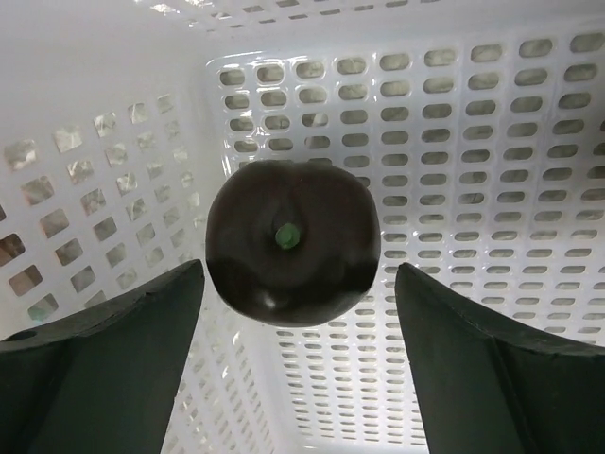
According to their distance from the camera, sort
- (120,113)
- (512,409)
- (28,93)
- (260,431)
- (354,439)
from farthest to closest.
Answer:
(354,439), (260,431), (120,113), (28,93), (512,409)

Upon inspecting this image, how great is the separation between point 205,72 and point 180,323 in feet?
0.319

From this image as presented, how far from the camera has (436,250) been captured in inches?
6.81

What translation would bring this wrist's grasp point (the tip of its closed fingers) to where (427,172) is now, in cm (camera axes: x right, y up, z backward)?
(5.5, 4.0, -0.6)

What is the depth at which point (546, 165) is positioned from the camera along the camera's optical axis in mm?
145

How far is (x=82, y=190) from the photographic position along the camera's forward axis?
11.8 cm

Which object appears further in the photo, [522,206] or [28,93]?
[522,206]

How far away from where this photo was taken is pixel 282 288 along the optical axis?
0.126 m

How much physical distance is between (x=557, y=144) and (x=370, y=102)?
7.3 centimetres

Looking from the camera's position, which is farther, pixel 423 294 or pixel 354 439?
pixel 354 439

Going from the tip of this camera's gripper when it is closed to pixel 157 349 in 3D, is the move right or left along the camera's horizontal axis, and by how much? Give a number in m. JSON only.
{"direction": "left", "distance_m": 0.038}

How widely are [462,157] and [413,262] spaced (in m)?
0.055

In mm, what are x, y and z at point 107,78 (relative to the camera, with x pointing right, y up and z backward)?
(-61, 44, -110)

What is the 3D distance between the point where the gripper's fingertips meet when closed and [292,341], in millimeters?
88

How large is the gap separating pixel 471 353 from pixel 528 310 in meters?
0.130

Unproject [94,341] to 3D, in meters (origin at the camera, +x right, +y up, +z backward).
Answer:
(-0.045, -0.024, -0.076)

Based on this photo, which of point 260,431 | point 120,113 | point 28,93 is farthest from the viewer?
point 260,431

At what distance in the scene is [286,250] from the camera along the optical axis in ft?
0.418

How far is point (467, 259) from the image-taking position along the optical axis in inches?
6.82

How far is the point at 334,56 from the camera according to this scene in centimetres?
13.7

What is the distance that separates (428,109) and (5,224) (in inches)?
5.59

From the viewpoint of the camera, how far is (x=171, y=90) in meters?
0.141

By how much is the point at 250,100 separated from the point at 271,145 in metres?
0.020

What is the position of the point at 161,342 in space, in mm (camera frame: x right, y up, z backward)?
(-44, -35, -109)

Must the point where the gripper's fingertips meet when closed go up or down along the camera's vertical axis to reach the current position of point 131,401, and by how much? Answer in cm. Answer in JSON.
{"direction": "down", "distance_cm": 2.6}

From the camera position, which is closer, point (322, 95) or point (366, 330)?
point (322, 95)

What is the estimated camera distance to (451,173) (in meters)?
0.153
